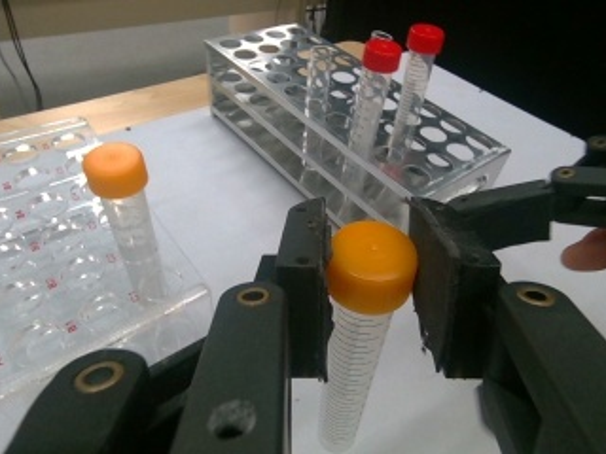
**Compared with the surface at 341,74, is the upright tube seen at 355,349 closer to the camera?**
yes

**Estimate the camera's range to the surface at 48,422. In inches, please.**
2.0 in

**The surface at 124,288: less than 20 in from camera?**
yes

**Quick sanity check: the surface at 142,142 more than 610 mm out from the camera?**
no

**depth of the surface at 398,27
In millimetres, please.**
1302 mm

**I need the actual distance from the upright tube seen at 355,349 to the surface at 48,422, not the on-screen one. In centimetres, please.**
6.5 cm

